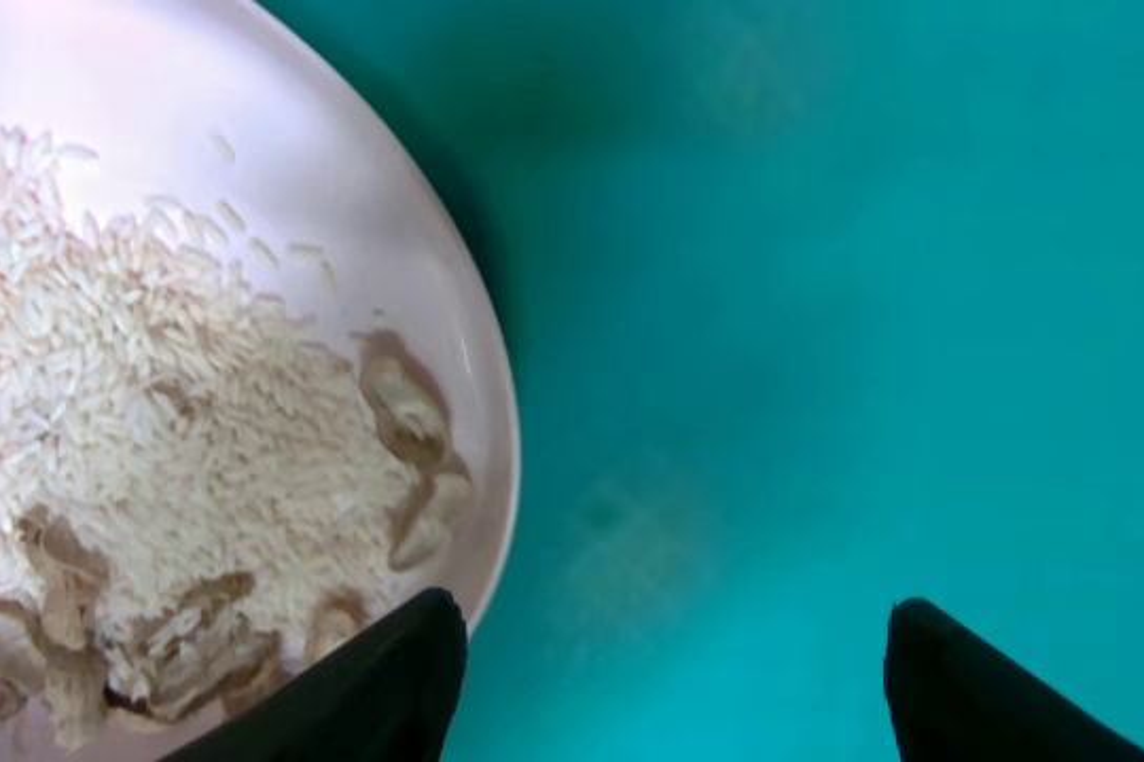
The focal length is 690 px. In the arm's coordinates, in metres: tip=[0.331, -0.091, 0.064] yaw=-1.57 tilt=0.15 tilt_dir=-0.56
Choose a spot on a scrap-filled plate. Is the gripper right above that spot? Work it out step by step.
Scrap-filled plate: at (225, 144)
Where the gripper would land: (650, 429)
Error right in the image: about -0.080 m
Error up in the image: about 0.063 m
Image right, in the arm's axes = (cos(yaw), sin(yaw)) = (cos(-1.57), sin(-1.57)) = (0.001, -1.000)
Image up, in the arm's axes = (-sin(yaw), cos(yaw)) = (1.000, 0.001)
Move = error right * image right + error up * image up = -0.080 * (0.001, -1.000) + 0.063 * (1.000, 0.001) = (0.063, 0.080) m
Target = tip + move = (0.331, -0.091) + (0.063, 0.080) = (0.394, -0.011) m
Length of the move = sqrt(0.063^2 + 0.080^2) = 0.102 m
Lined up (within 0.02 m)? 0.102 >= 0.02, so no
